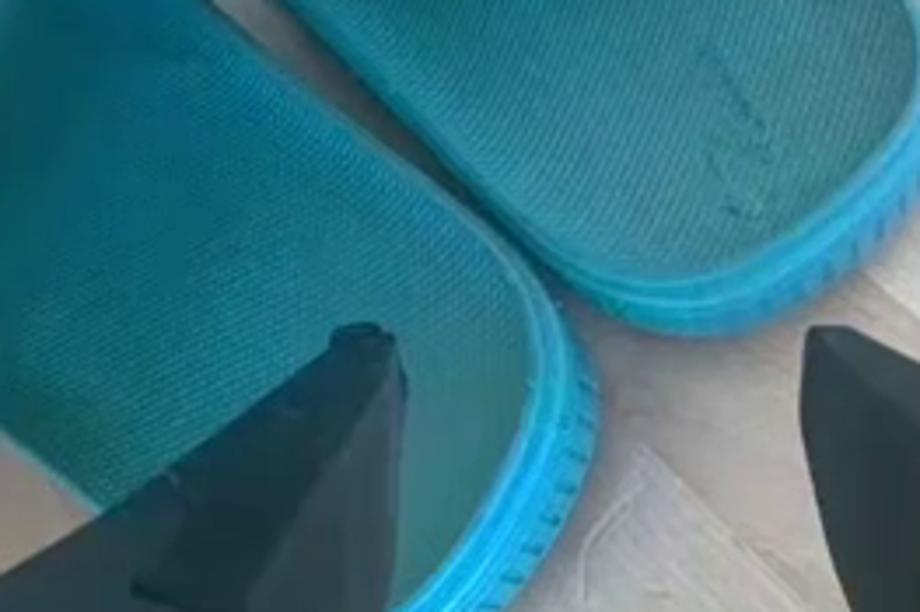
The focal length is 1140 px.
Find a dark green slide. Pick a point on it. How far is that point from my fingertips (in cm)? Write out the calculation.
Where the fingertips would meet: pixel (636, 389), depth ≈ 10.9 cm
Dark green slide: pixel (57, 208), depth ≈ 22.5 cm
Forward = object depth − fingertip depth = 22.5 − 10.9 = 11.6 cm
Right of the fingertips ≈ -10.4 cm
Down from the fingertips ≈ -1.6 cm
Total distance = √(forward² + right² + down²) = √(11.6² + (-10.4)² + (-1.6)²) = 15.7 cm
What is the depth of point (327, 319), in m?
0.201
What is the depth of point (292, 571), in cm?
6.4
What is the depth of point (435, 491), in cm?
18.2
